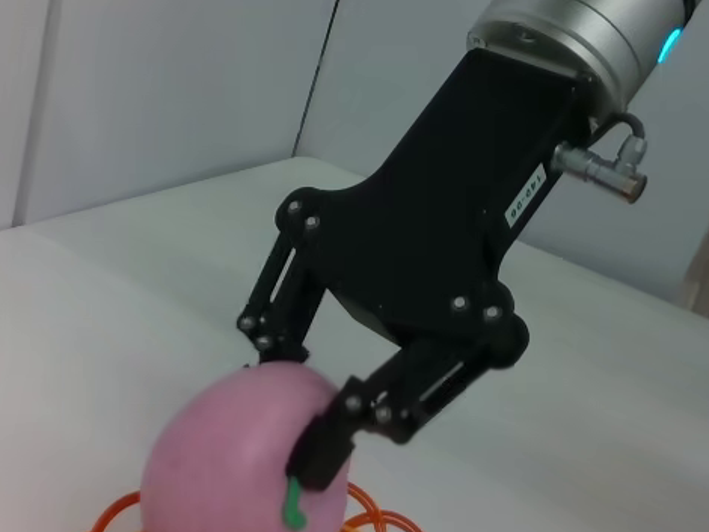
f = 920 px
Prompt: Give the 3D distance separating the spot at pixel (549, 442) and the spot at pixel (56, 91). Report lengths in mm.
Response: 348

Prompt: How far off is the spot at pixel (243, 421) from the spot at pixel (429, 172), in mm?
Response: 84

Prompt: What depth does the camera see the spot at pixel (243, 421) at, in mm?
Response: 242

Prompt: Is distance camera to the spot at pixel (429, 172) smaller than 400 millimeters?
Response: yes

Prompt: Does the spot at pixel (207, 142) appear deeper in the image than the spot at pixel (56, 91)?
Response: yes

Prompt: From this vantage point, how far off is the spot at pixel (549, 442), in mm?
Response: 510

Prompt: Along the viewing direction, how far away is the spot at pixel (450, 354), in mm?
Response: 234

